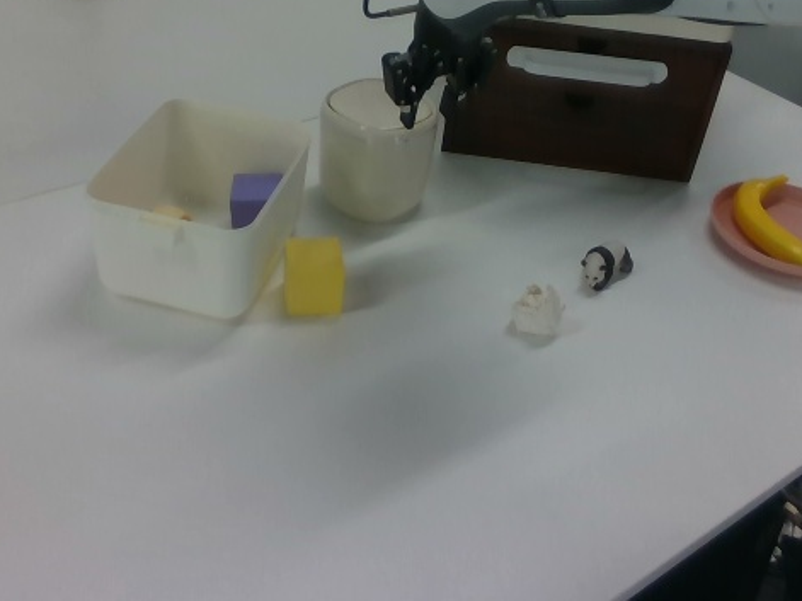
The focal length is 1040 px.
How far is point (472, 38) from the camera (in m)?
1.074
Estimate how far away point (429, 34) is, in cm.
107.4
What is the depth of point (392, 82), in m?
1.111
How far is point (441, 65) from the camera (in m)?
1.109
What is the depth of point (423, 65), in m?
1.109
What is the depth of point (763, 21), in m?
0.748
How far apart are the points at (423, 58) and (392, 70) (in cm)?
3.6
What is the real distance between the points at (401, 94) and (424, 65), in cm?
4.1
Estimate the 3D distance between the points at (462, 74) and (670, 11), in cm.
38.9
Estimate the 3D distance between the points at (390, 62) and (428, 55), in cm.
4.1
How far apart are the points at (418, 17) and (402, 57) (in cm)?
4.5
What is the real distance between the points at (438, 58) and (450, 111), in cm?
10.1
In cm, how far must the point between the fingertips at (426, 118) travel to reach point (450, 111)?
2.8
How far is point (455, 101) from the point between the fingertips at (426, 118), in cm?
4.0
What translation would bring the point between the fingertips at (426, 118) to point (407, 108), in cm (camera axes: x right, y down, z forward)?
-2.3, -0.8, -4.0
